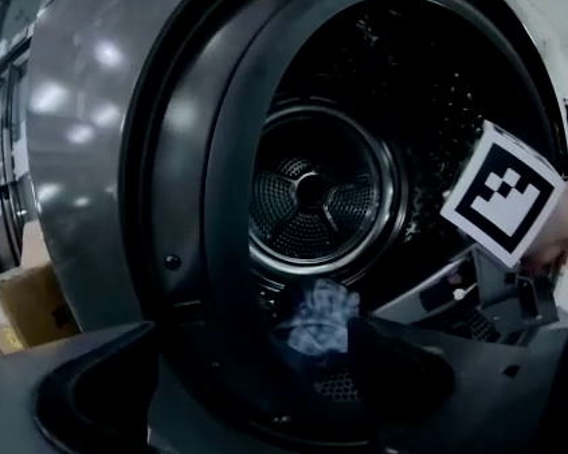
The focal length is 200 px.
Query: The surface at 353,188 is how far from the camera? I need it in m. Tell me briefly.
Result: That's 0.589 m.
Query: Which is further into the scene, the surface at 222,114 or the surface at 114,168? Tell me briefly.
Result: Probably the surface at 222,114.
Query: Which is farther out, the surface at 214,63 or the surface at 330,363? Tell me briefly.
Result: The surface at 330,363 is further away.
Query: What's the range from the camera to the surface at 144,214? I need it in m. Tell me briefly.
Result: I'd estimate 0.074 m.
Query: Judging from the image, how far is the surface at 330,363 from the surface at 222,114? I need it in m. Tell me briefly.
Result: That's roughly 0.235 m.
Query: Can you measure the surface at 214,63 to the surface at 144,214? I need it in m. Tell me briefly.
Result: They're about 0.077 m apart.
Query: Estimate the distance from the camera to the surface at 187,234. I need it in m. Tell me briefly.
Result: 0.080 m, roughly.
